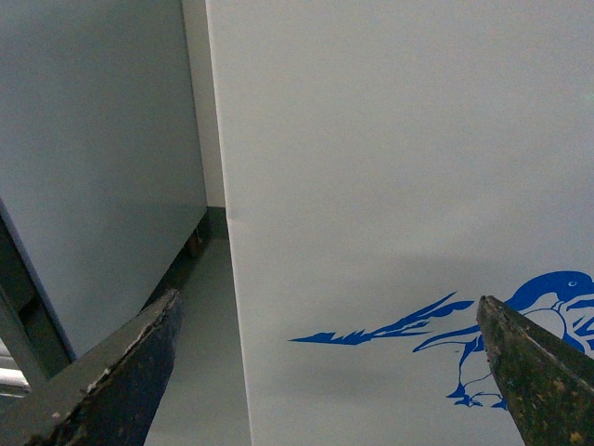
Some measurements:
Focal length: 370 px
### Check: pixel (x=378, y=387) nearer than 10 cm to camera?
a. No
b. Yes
a

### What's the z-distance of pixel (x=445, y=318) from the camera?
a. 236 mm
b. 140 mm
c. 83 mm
a

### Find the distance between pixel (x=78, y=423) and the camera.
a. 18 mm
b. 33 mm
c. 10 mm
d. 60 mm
d

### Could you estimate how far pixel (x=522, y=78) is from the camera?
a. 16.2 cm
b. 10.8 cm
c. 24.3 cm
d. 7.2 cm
a

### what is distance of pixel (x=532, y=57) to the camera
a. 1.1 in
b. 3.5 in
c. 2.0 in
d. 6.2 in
d

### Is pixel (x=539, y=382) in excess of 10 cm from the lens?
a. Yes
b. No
b

